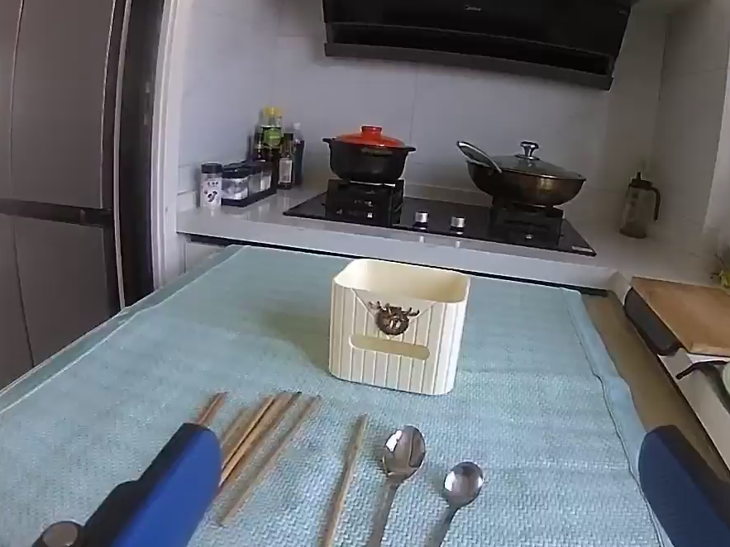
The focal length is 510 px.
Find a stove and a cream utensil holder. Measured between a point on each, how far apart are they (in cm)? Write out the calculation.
Stove: pixel (350, 202), depth: about 131.2 cm
Cream utensil holder: pixel (396, 317), depth: about 59.3 cm
Offset across the image: about 29.3 cm
Depth offset = 131.2 - 59.3 = 71.9 cm
Distance = sqrt(offset across the image^2 + depth offset^2) = sqrt(29.3^2 + 71.9^2) = 77.6 cm
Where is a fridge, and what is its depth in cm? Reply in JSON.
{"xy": [38, 216], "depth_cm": 111.6}
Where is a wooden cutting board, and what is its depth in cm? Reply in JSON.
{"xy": [708, 321], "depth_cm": 73.9}
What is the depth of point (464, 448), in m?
0.526
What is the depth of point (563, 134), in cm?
153.8
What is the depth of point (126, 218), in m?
1.068
